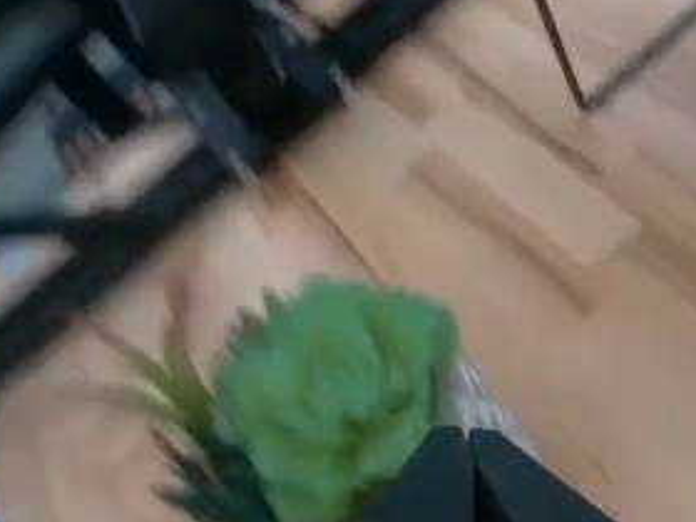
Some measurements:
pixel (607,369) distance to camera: 41.5 centimetres
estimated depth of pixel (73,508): 56.1 centimetres
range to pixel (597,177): 49.6 centimetres
